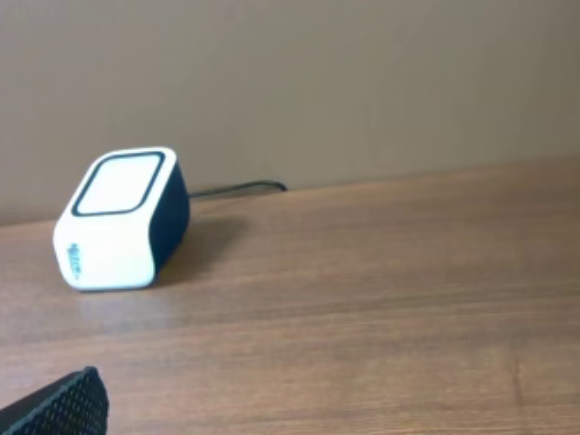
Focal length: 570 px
> Which has the larger distance to the camera, the point at (14,201) or the point at (184,92)?
point at (14,201)
> Tell me the distance from the viewpoint to the point at (452,132). I need it in millimeters. Leave out the unit.
596
> If I'm looking through this camera, how far away is the point at (334,0) (millimeters)? Leave out the unit.
552
> What is the distance between the camera and the point at (16,265) (millimeters)? Leave out the unit.
619
> Depth reading at the point at (531,13) (millimeters)? Leave out the unit.
524
